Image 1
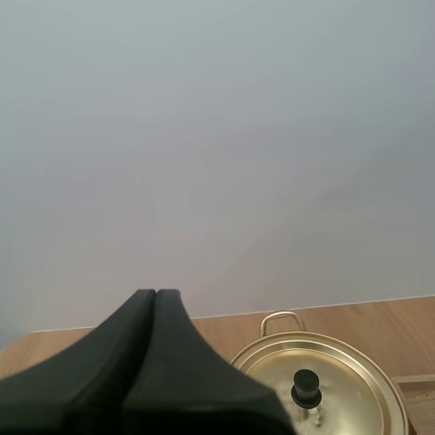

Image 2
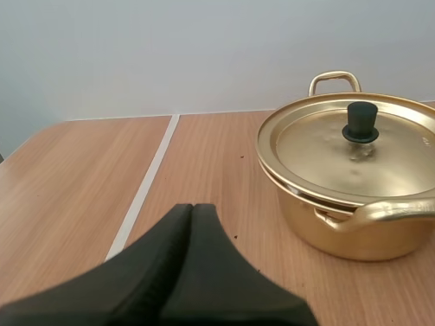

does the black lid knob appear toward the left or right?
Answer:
Right.
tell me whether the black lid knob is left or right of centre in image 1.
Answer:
Right.
